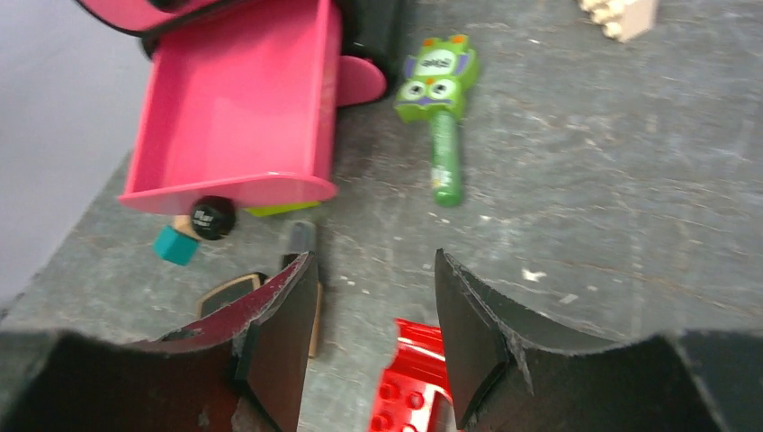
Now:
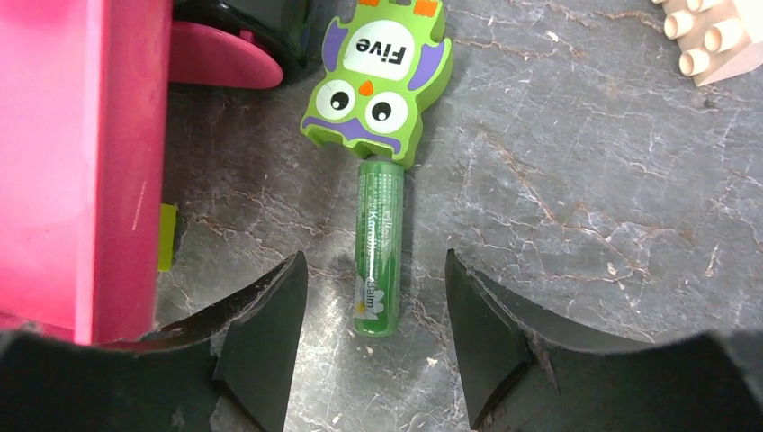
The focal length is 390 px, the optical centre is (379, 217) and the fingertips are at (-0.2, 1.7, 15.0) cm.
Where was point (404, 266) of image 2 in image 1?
[462, 170]
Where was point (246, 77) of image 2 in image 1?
[366, 89]
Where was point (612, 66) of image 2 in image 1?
[571, 45]
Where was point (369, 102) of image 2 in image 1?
[432, 86]
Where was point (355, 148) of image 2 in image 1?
[426, 109]
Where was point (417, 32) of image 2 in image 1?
[455, 50]
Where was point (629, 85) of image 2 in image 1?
[582, 51]
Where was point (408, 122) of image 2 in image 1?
[455, 90]
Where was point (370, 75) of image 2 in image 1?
[431, 75]
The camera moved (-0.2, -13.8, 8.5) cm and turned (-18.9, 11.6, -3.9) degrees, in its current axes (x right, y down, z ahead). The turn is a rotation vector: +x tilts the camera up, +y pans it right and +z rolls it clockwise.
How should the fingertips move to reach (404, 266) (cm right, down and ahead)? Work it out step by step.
Same point in image 1: (462, 170)
Lens distortion: small
With the camera's turn undone = (462, 170) rotated by (18.9, -11.6, 3.9) degrees = (393, 35)
Parallax in y = 35 - 266 = -231 px
Pixels from centre = 35 - 217 = -182 px
Depth = (focal length · move down - pixels from centre · move ahead) / parallax = (390 · (-13.8) - (-182) · 8.5) / (-231) = (-5382 - (-1547)) / (-231) = -3835 / (-231) = 16.6 cm
Right of the camera = (x - centre x) · depth / focal length = (404 - 379) · 16.6 / 390 = 1.1 cm
Down from the camera = (y - centre y) · depth / focal length = (266 - 217) · 16.6 / 390 = 2.1 cm
From the fingertips = (right, down, depth) - fingertips = (1.1, 2.1, 16.6) - (-0.2, 1.7, 15.0) = (1.3, 0.4, 1.6) cm
Is that point where the fingertips would close? maybe
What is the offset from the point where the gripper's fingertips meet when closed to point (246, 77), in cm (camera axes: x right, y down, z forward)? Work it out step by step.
Same point in image 1: (366, 89)
Lens distortion: small
With the camera's turn undone = (366, 89) rotated by (18.9, -11.6, 3.9) degrees = (290, -89)
Parallax in y = -89 - 77 = -166 px
Pixels from centre = -89 - 217 = -306 px
Depth = (focal length · move down - pixels from centre · move ahead) / parallax = (390 · (-13.8) - (-306) · 8.5) / (-166) = (-5382 - (-2601)) / (-166) = -2781 / (-166) = 16.8 cm
Right of the camera = (x - centre x) · depth / focal length = (246 - 379) · 16.8 / 390 = -5.7 cm
Down from the camera = (y - centre y) · depth / focal length = (77 - 217) · 16.8 / 390 = -6.0 cm
From the fingertips = (right, down, depth) - fingertips = (-5.7, -6.0, 16.8) - (-0.2, 1.7, 15.0) = (-5.5, -7.7, 1.8) cm
Is that point where the fingertips would close? no
